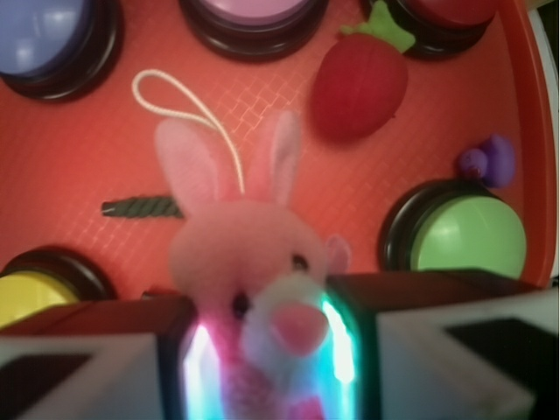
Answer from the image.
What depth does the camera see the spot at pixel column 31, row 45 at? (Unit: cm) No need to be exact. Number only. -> 13
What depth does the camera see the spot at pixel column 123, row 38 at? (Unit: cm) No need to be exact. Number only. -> 16
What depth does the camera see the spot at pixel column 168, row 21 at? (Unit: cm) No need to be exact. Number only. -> 16
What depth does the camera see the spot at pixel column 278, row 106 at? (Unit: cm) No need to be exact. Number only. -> 17
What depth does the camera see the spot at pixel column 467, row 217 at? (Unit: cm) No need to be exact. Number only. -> 15
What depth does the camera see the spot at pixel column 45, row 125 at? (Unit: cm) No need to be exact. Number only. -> 16
